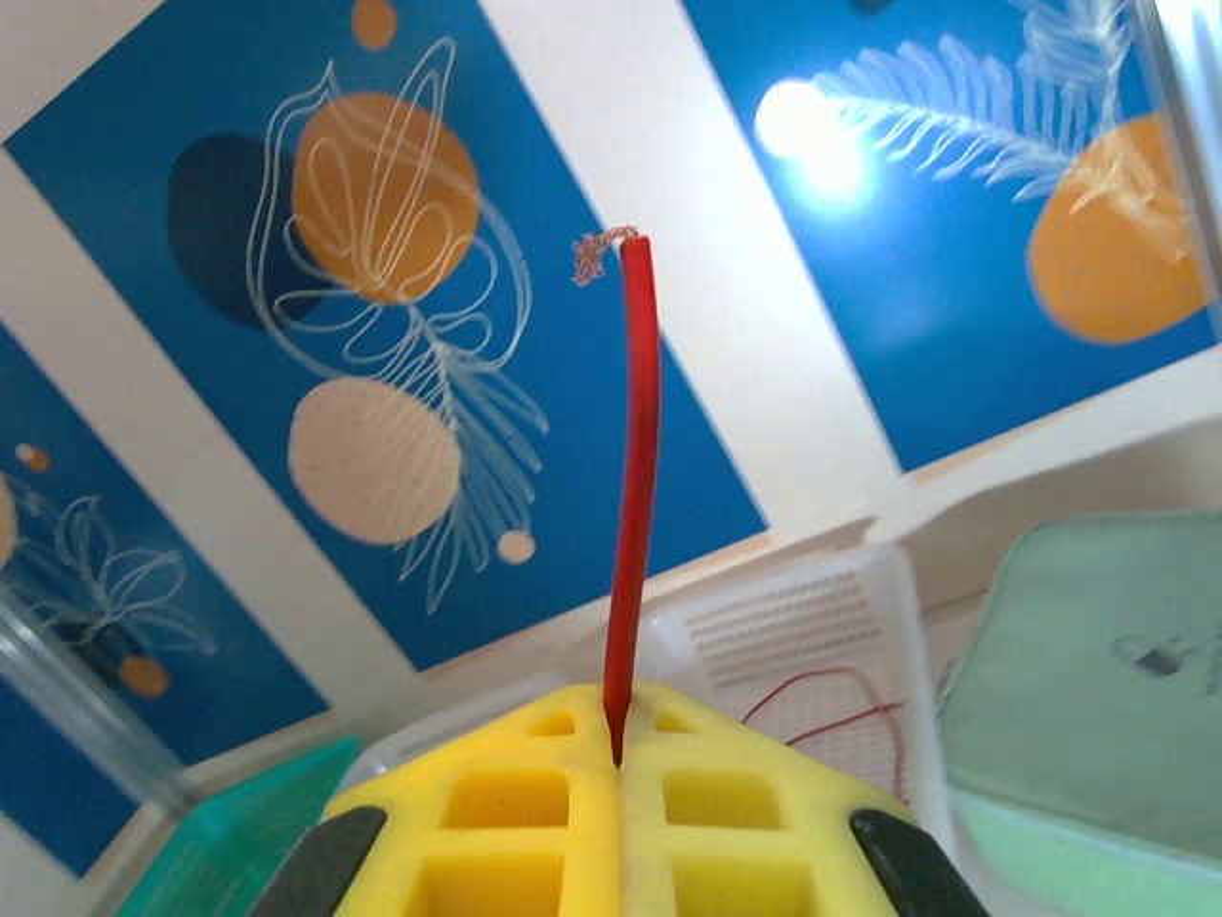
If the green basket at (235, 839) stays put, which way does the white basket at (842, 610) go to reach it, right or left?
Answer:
left
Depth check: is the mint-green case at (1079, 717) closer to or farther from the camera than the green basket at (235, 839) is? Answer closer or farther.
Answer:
closer
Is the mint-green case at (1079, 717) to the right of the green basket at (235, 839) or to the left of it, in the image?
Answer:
right
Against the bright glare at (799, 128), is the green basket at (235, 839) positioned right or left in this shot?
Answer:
left
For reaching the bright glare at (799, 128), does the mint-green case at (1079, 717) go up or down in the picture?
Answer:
up
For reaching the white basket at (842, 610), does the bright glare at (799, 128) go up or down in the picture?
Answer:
down
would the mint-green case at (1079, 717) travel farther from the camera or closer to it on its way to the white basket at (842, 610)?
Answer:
farther
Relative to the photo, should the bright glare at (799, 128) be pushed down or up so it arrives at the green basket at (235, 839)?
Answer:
down
